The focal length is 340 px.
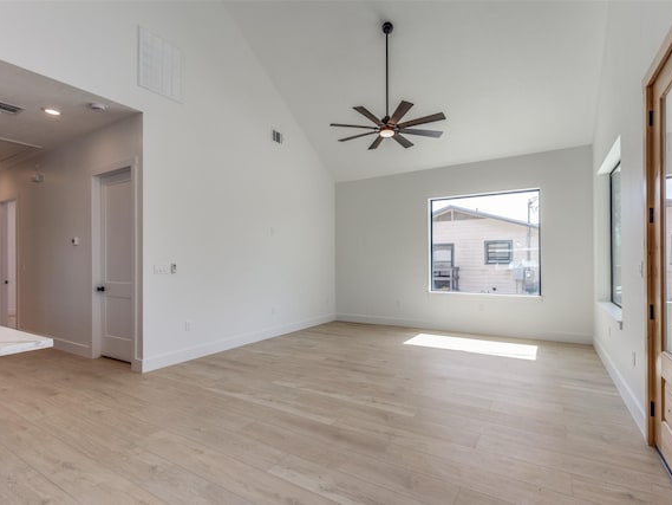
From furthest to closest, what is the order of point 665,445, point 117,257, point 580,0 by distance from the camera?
1. point 117,257
2. point 580,0
3. point 665,445

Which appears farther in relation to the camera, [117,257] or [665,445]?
[117,257]

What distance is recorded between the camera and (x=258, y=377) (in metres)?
3.79

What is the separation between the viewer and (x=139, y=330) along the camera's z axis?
4005 millimetres

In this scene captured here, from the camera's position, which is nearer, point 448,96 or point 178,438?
point 178,438

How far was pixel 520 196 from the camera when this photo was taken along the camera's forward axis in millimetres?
5803

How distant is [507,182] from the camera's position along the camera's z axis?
580cm

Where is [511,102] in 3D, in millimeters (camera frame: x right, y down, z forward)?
(2523, -2149, 4911)

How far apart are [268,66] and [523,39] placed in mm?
3644

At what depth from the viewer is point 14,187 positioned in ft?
19.4

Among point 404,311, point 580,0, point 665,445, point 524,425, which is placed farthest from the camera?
point 404,311

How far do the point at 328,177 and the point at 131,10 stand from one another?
4.28m

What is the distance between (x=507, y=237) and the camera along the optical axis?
19.4 ft

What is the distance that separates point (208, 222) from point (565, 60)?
16.5 feet

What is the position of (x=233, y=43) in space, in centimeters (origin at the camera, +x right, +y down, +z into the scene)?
(-151, -307, 505)

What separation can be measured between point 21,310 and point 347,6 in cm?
682

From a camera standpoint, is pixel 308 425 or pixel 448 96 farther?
pixel 448 96

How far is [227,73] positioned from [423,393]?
4.95 meters

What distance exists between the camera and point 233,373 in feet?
12.9

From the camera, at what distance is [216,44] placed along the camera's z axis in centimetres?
483

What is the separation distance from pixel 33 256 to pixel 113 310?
7.31 feet

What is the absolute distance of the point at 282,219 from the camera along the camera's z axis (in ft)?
20.0

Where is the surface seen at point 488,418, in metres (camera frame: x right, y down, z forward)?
(1.24, 1.35, 2.79)
